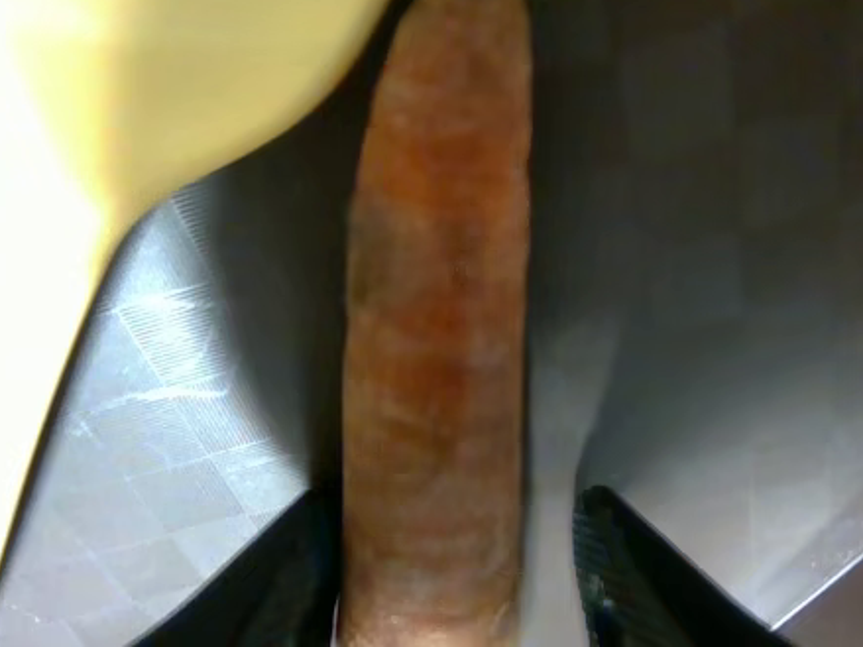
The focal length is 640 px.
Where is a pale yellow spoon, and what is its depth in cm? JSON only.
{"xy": [164, 46], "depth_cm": 5.5}
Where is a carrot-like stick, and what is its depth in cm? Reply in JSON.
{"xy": [439, 211], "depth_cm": 6.3}
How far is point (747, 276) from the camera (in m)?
0.083
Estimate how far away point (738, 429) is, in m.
0.096
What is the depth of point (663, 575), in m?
0.066
